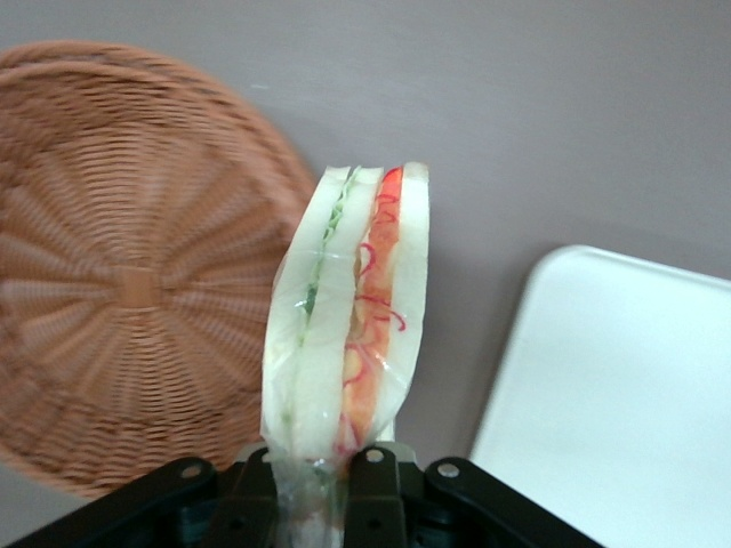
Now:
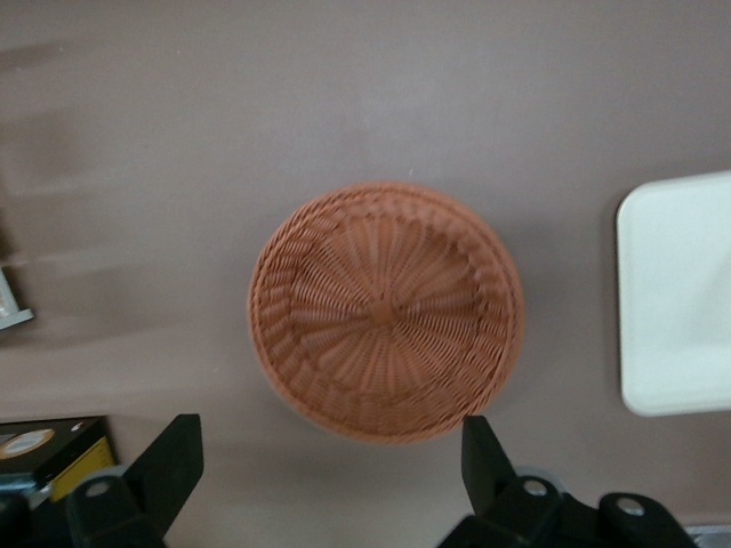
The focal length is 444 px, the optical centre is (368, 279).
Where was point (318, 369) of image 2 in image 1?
[17, 338]
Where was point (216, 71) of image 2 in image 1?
out of view
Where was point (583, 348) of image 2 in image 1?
[417, 444]
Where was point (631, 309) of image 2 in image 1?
[500, 414]
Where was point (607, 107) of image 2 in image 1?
[573, 110]
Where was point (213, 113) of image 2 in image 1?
out of view
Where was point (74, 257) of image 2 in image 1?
out of view
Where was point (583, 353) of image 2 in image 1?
[415, 450]
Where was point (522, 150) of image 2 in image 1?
[433, 122]
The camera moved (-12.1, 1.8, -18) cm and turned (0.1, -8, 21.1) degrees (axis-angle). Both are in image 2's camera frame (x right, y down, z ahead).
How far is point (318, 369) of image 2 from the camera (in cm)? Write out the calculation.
Same point in image 1: (17, 338)
Lens distortion: small
Corrected for the turn = (17, 338) rotated by (-0.1, 8, -21.1) degrees = (146, 435)
Shift in x = 146 - 318 = -172 px
Pixels from centre = 146 - 368 = -222 px
Depth = (focal length * move right - pixels from centre * move ahead) / shift = (444 * (-12.1) - (-222) * (-18)) / (-172) = (-5372.4 - 3996) / (-172) = -9368.4 / (-172) = 54.5 cm
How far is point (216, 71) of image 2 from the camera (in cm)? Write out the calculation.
Same point in image 1: out of view, so can't triangulate
Depth ~ 48.0 cm
